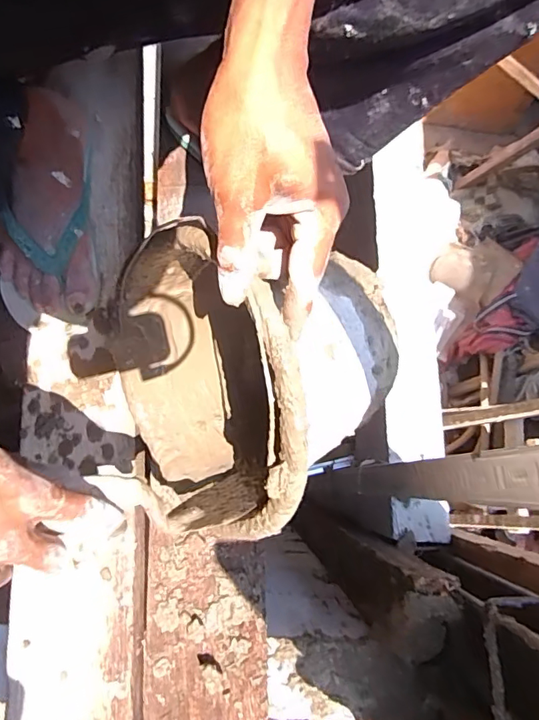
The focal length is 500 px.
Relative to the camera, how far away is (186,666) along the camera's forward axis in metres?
0.468

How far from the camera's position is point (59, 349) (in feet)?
1.696

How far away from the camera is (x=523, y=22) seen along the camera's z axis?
328 millimetres

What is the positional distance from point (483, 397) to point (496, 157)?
125.6 centimetres

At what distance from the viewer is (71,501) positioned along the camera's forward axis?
291 millimetres

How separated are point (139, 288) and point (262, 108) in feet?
0.703

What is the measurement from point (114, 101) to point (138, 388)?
13.72 inches

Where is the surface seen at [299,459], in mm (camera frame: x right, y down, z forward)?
(18, 63, 315)

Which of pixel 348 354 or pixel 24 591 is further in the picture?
pixel 24 591

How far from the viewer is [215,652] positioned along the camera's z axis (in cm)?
47.2

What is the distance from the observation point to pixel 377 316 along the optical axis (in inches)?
16.46

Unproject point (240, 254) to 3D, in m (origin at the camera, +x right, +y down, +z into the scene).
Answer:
(-0.017, -0.060, 0.281)

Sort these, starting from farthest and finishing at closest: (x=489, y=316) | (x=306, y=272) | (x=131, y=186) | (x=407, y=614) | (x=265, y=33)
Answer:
(x=489, y=316) → (x=131, y=186) → (x=407, y=614) → (x=306, y=272) → (x=265, y=33)

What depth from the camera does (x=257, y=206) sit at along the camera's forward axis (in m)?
0.270

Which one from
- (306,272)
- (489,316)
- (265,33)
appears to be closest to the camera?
(265,33)

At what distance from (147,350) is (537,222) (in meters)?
2.332

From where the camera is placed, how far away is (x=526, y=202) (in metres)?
2.378

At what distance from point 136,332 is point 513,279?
2.197m

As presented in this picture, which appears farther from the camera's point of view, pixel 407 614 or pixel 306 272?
pixel 407 614

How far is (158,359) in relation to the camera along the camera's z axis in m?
0.482

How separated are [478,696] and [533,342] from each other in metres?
1.814

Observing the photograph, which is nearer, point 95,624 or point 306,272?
point 306,272

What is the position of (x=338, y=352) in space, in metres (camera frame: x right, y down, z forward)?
(0.050, -0.006, 0.369)
